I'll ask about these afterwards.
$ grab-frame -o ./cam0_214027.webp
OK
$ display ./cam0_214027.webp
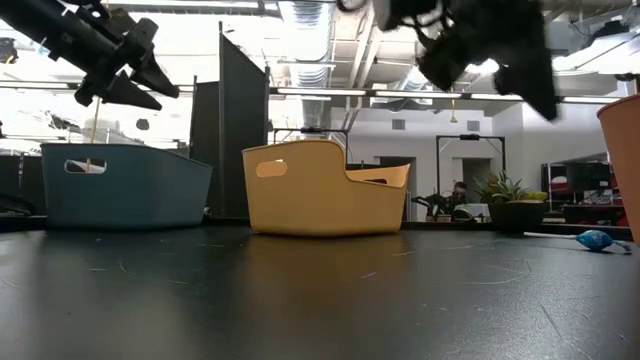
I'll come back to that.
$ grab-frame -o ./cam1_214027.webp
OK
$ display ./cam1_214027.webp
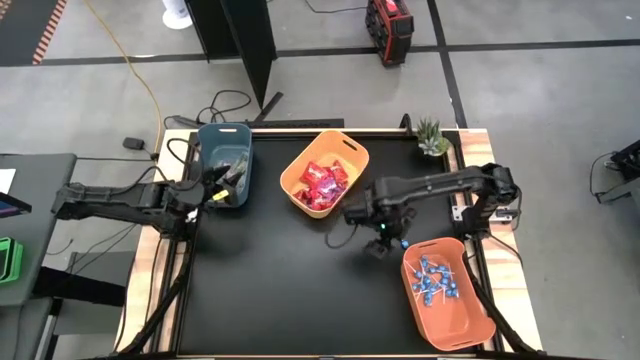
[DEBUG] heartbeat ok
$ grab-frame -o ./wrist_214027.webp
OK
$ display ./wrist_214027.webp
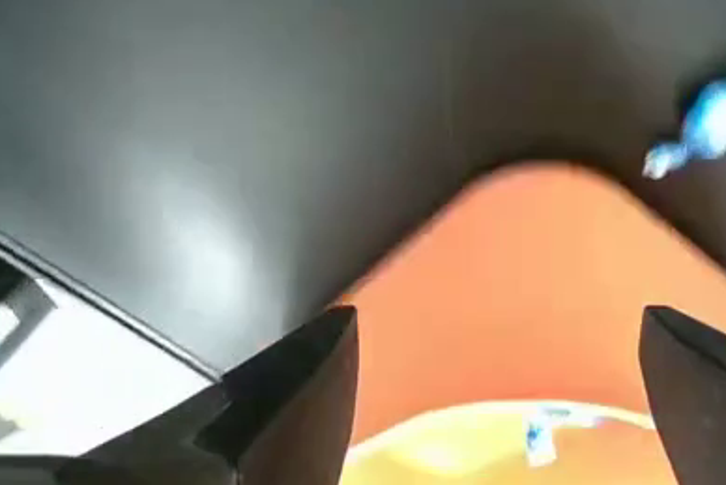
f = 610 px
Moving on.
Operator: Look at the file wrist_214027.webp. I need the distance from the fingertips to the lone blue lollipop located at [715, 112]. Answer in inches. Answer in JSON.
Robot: {"answer_in": 5.7}
